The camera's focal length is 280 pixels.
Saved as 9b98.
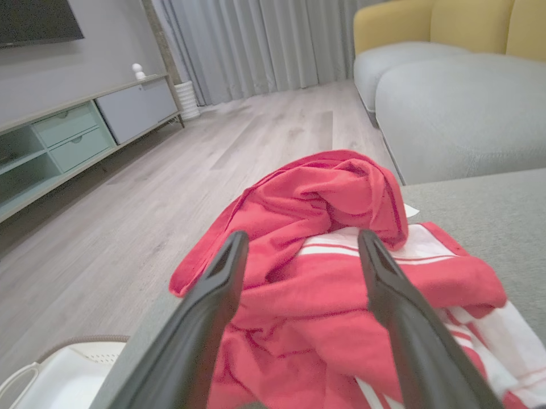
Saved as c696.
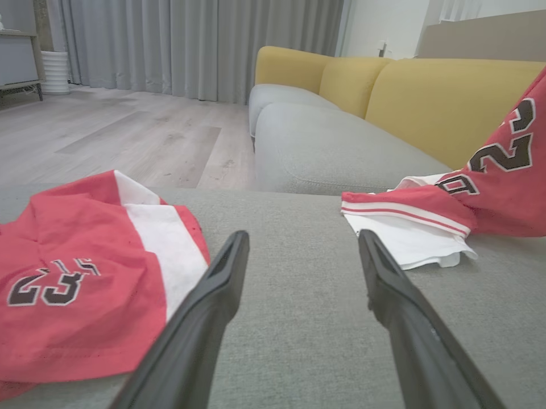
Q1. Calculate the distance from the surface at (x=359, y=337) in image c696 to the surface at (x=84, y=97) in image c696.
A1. 3.24 m

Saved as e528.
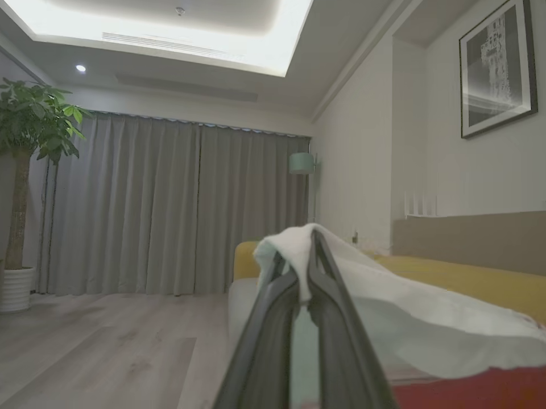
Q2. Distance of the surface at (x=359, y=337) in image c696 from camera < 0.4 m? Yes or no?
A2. Yes

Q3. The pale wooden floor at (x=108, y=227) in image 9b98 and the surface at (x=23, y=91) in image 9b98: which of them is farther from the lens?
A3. The surface at (x=23, y=91) in image 9b98

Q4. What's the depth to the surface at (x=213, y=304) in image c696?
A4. 0.07 m

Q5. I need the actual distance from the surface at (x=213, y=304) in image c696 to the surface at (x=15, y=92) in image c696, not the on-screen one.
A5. 3.34 m

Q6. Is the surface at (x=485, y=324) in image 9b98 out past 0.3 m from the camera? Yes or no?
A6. No

